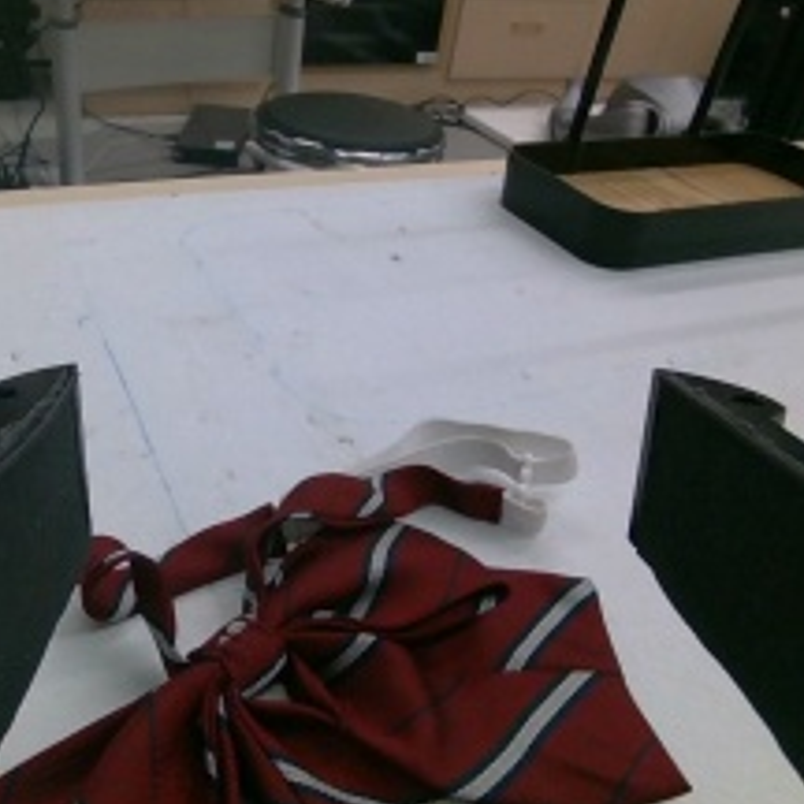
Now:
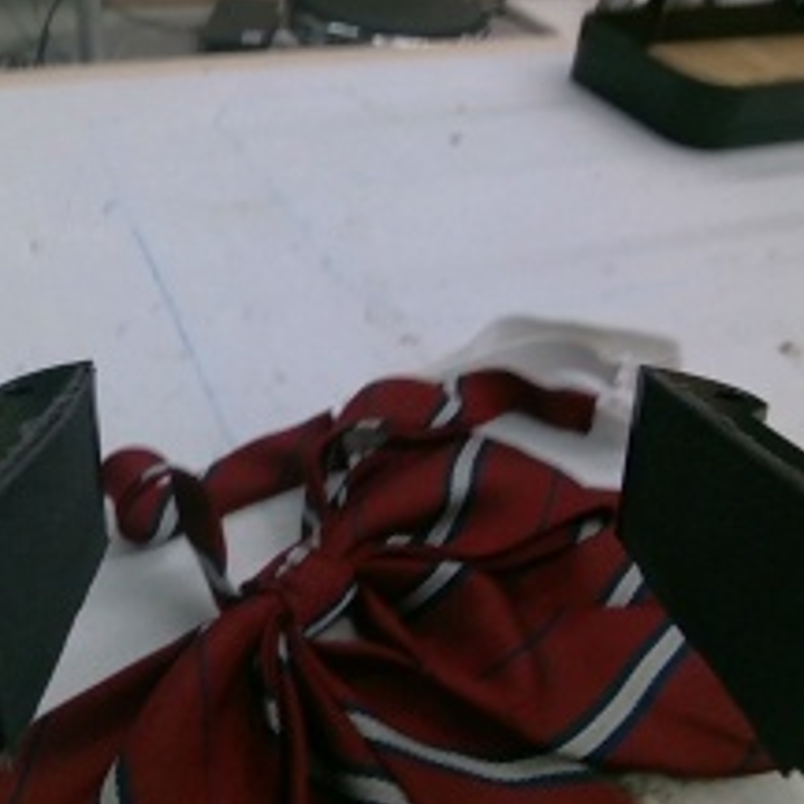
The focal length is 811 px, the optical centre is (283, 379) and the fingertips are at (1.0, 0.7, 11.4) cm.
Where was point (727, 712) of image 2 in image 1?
[600, 757]
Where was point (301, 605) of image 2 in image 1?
[238, 670]
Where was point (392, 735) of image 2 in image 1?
[314, 781]
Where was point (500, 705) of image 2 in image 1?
[407, 756]
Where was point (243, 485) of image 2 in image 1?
[193, 569]
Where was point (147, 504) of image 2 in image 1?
[109, 584]
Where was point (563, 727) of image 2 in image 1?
[460, 774]
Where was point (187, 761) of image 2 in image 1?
[137, 803]
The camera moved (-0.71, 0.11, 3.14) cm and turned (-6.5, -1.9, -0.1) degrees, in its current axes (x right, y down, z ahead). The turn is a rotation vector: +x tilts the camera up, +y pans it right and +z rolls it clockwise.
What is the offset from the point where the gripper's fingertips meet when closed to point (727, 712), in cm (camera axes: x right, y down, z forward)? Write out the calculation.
In image 1: (600, 757)
Lens distortion: small
With the camera's turn undone = (600, 757) rotated by (6.5, 1.9, 0.1) degrees = (616, 655)
Shift in x = 616 - 727 = -111 px
Pixels from centre = 616 - 283 = 333 px
Depth = (focal length * move right - pixels from centre * move ahead) / shift = (811 * (-0.71) - 333 * 3.14) / (-111) = (-575.81 - 1045.62) / (-111) = -1621.43 / (-111) = 14.6 cm
Right of the camera = (x - centre x) * depth / focal length = (727 - 283) * 14.6 / 811 = 8.0 cm
Down from the camera = (y - centre y) * depth / focal length = (712 - 379) * 14.6 / 811 = 6.0 cm
Offset = (right, down, depth) - fingertips = (8.0, 6.0, 14.6) - (1.0, 0.7, 11.4) = (7.0, 5.3, 3.2) cm
Between the fingers? no
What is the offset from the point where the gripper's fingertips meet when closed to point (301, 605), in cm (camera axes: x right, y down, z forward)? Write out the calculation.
In image 1: (238, 670)
Lens distortion: small
With the camera's turn undone = (238, 670) rotated by (6.5, 1.9, 0.1) degrees = (266, 569)
Shift in y = 569 - 605 = -36 px
Pixels from centre = 569 - 379 = 190 px
Depth = (focal length * move down - pixels from centre * move ahead) / shift = (811 * 0.11 - 190 * 3.14) / (-36) = (89.21 - 596.6) / (-36) = -507.39 / (-36) = 14.1 cm
Right of the camera = (x - centre x) * depth / focal length = (301 - 283) * 14.1 / 811 = 0.3 cm
Down from the camera = (y - centre y) * depth / focal length = (605 - 379) * 14.1 / 811 = 3.9 cm
Offset = (right, down, depth) - fingertips = (0.3, 3.9, 14.1) - (1.0, 0.7, 11.4) = (-0.7, 3.2, 2.7) cm
Between the fingers? no
